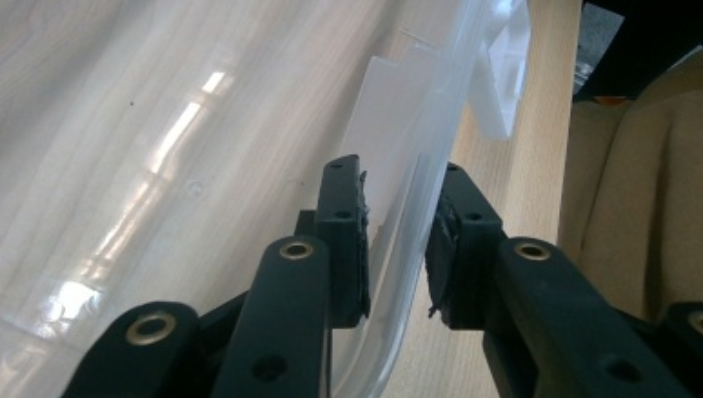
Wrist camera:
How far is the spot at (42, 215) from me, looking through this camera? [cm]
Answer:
15.8 cm or so.
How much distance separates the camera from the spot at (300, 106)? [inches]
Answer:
About 7.9 in.
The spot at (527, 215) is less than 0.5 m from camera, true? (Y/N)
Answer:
Y
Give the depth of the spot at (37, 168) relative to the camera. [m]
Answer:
0.164 m or so.
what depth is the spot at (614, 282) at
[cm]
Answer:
I'd say 22.0 cm.
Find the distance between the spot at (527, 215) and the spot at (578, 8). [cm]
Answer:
I'd say 18.6 cm.
